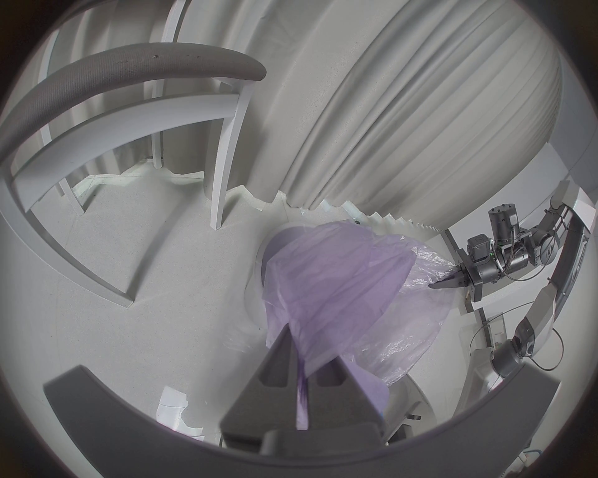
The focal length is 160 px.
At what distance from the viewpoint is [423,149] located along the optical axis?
586 mm

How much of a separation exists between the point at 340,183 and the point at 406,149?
14.40 inches

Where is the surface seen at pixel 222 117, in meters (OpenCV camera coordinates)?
(-0.121, -0.191, 0.201)

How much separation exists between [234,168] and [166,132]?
268 millimetres

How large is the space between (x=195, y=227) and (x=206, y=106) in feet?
1.267

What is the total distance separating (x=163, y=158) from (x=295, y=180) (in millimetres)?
514

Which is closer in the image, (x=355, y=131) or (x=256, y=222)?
(x=355, y=131)

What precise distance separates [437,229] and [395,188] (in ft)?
6.093

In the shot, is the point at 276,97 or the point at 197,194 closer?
the point at 276,97

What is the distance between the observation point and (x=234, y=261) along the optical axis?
467mm

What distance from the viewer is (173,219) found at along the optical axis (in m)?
0.432

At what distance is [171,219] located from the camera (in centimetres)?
42.8

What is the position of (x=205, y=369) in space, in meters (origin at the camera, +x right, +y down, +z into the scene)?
(-0.225, 0.309, 0.286)

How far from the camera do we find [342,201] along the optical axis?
0.818m

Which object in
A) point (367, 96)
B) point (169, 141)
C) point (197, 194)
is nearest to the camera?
point (367, 96)

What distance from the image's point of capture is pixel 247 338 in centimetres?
37.4

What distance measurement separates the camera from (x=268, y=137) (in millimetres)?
442

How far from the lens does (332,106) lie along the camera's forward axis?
405 mm

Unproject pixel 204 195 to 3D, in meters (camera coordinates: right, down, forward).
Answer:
(-0.348, -0.161, 0.528)

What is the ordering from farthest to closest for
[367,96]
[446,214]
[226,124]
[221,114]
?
1. [446,214]
2. [367,96]
3. [226,124]
4. [221,114]

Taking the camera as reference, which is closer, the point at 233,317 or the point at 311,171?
the point at 233,317

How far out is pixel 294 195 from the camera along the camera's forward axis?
631 millimetres

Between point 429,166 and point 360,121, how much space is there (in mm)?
609
